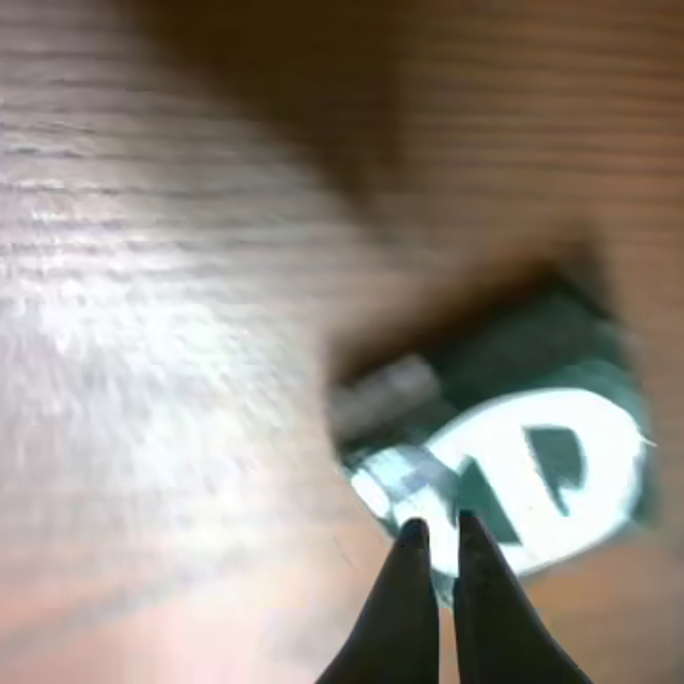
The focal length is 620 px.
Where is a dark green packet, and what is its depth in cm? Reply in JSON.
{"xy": [491, 426], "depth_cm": 12.3}
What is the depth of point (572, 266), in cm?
13.9
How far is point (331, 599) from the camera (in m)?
0.176
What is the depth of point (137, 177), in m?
0.102
